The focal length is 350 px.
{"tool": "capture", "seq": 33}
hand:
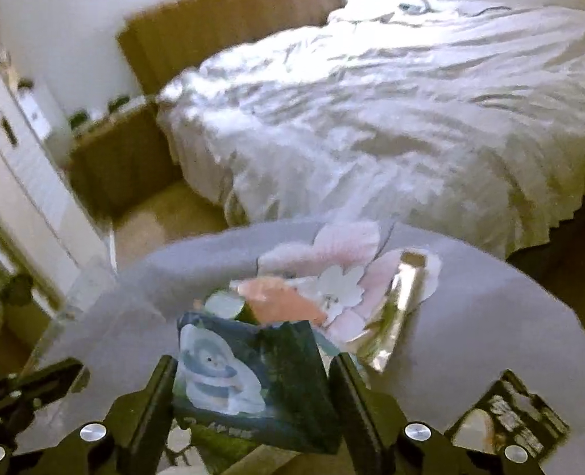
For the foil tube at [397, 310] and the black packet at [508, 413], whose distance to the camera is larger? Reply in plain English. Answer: My answer is the foil tube.
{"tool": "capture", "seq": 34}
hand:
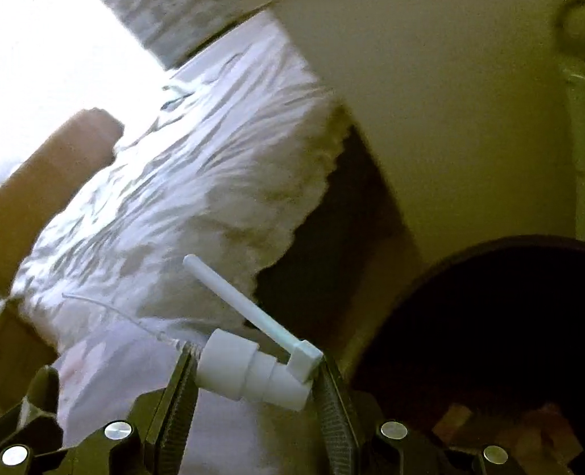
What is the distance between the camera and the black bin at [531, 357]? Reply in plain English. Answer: I'd say 0.293 metres.
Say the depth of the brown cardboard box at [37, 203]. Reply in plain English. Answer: I'd estimate 1.967 metres.
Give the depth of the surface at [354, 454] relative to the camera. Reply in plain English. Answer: Close to 0.068 metres.
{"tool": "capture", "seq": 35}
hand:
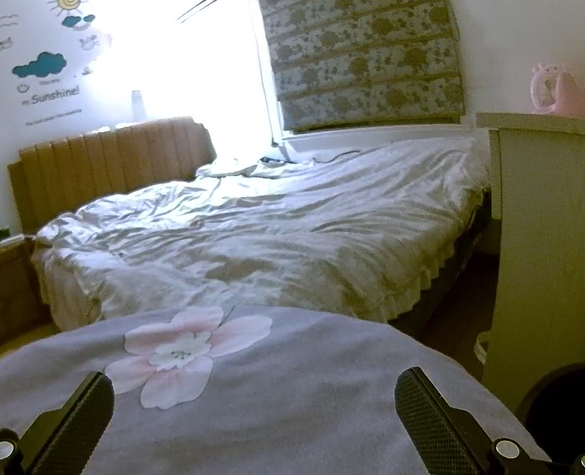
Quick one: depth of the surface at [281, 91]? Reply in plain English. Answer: Maybe 2.233 metres.
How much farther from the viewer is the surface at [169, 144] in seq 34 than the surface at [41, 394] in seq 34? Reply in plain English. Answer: 1.597 metres behind.
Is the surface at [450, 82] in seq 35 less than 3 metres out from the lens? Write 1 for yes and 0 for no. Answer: 1
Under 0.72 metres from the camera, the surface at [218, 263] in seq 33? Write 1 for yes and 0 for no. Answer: 1
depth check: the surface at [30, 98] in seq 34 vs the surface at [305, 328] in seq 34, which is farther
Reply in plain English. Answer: That would be the surface at [30, 98] in seq 34.
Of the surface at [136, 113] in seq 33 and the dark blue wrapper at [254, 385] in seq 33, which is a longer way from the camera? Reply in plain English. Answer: The surface at [136, 113] in seq 33 is more distant.
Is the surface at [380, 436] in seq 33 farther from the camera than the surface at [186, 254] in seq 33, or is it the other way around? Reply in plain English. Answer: Probably the surface at [186, 254] in seq 33.
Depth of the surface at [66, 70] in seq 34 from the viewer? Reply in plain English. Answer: I'd say 2.198 metres.
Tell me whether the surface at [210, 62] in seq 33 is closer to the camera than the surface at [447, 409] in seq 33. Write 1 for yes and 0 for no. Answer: 0
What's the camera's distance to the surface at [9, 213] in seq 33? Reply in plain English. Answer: Looks like 0.714 metres.
